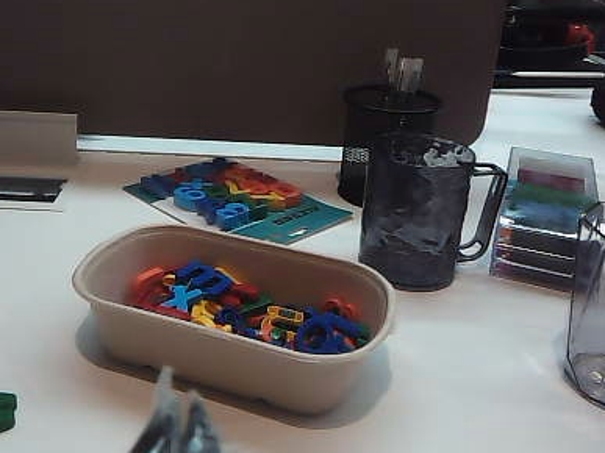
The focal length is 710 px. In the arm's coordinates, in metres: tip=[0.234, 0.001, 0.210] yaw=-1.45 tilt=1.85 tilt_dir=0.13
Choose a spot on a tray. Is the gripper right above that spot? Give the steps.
Tray: at (208, 352)
Where the gripper would land: below the picture
Gap right in the picture: about -0.010 m
Gap up in the picture: about 0.252 m
Picture right, in the arm's axes = (cos(yaw), sin(yaw)) = (cos(-1.45), sin(-1.45)) = (0.121, -0.993)
Picture up, in the arm's axes = (-sin(yaw), cos(yaw)) = (0.993, 0.121)
Move = gap right * picture right + gap up * picture up = -0.010 * (0.121, -0.993) + 0.252 * (0.993, 0.121) = (0.249, 0.040) m
New position = tip + move = (0.234, 0.001) + (0.249, 0.040) = (0.483, 0.041) m
Length of the move = sqrt(0.249^2 + 0.040^2) = 0.252 m
Lined up (within 0.02 m)? 0.252 >= 0.02, so no
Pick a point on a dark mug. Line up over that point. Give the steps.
Dark mug: at (418, 211)
Where the gripper would land: below the picture
Gap right in the picture: about 0.126 m
Gap up in the picture: about 0.385 m
Picture right, in the arm's axes = (cos(yaw), sin(yaw)) = (cos(-1.45), sin(-1.45)) = (0.121, -0.993)
Picture up, in the arm's axes = (-sin(yaw), cos(yaw)) = (0.993, 0.121)
Move = gap right * picture right + gap up * picture up = 0.126 * (0.121, -0.993) + 0.385 * (0.993, 0.121) = (0.398, -0.079) m
New position = tip + move = (0.234, 0.001) + (0.398, -0.079) = (0.632, -0.078) m
Length of the move = sqrt(0.398^2 + (-0.079)^2) = 0.406 m
Lined up before the move (within 0.02 m)? 0.406 >= 0.02, so no
